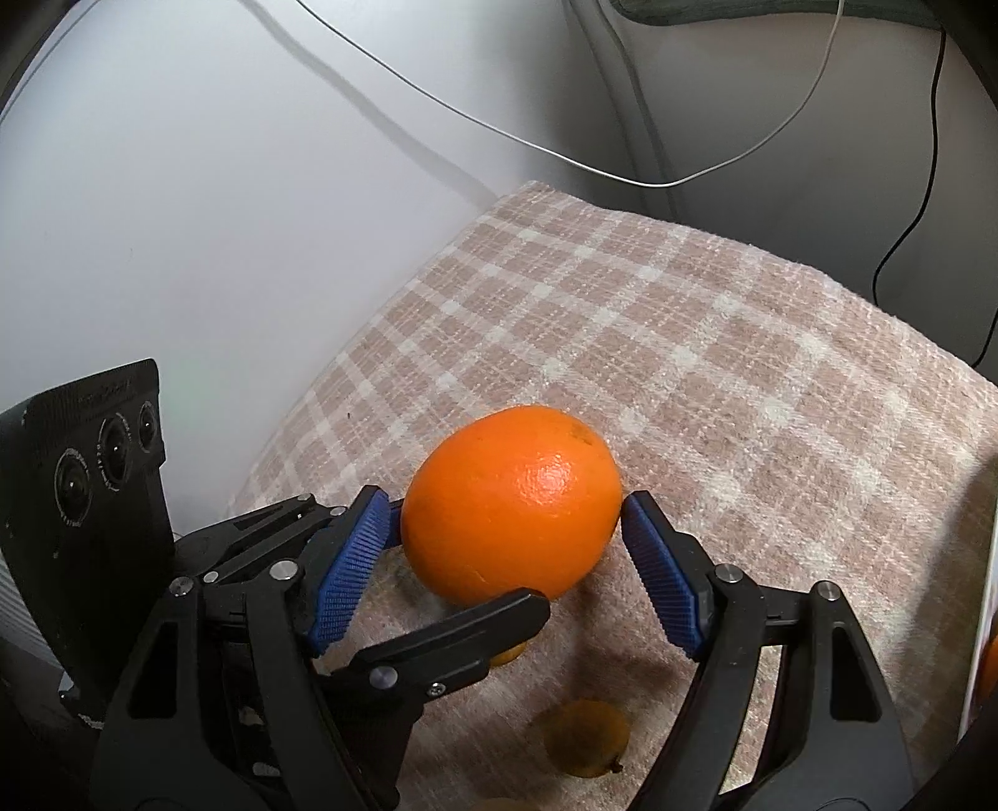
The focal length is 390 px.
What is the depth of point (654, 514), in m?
0.096
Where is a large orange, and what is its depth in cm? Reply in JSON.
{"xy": [514, 502], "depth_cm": 9.6}
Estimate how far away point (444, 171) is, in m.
0.256
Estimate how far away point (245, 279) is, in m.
0.209
